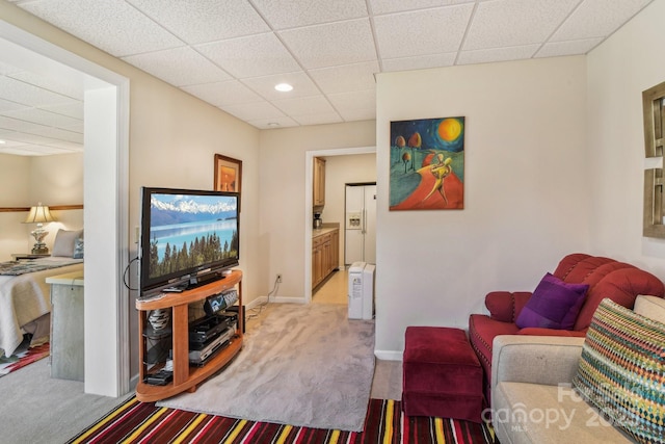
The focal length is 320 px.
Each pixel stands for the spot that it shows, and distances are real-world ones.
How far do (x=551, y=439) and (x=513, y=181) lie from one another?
6.18 ft

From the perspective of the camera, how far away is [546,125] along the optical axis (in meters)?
2.49

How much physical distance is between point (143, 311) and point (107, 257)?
0.48m

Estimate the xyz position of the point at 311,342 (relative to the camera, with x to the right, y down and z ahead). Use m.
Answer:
(-0.21, 1.20, 3.14)

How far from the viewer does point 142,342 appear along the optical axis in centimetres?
218

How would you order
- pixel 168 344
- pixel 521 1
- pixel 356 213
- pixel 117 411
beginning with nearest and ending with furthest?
pixel 521 1 < pixel 117 411 < pixel 168 344 < pixel 356 213

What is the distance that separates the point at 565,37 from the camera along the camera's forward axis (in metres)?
2.15

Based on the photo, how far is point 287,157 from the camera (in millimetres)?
4402

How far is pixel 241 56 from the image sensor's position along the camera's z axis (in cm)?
232

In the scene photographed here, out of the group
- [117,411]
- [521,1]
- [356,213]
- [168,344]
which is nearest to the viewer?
[521,1]

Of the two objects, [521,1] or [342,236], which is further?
[342,236]

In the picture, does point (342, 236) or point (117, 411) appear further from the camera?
point (342, 236)

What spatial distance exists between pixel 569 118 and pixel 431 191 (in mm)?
1174

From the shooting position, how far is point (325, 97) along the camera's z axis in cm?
321

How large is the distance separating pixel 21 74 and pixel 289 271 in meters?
3.30

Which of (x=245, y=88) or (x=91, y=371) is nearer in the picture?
(x=91, y=371)

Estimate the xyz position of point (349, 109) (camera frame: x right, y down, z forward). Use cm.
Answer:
(20, -129, 362)

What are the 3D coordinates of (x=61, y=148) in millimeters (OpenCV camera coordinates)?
(-4443, -1211, 5188)

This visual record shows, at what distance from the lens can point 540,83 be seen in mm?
2484

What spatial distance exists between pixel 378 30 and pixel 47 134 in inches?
189

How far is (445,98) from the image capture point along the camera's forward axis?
8.63 ft

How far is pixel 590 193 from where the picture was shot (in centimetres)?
241

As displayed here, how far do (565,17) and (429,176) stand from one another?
1274 millimetres
